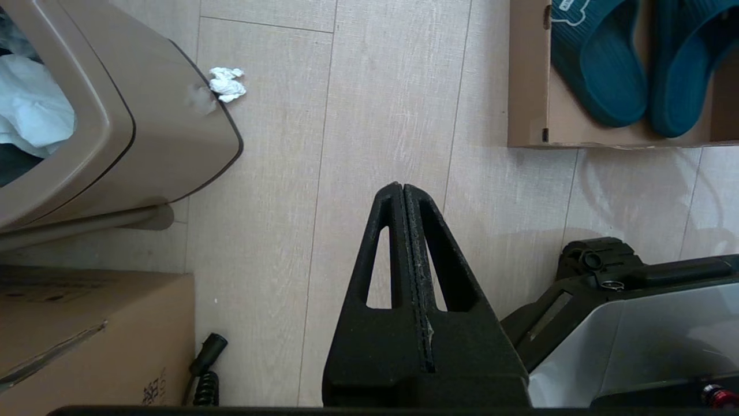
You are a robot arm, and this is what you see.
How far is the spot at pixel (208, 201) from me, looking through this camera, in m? ~0.613 m
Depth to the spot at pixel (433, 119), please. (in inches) ~23.8 in
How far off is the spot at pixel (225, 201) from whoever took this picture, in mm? ~614 mm
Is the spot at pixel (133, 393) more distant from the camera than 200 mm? yes
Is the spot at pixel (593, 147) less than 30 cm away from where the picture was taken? no
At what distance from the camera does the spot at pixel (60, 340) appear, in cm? ~35.5 cm
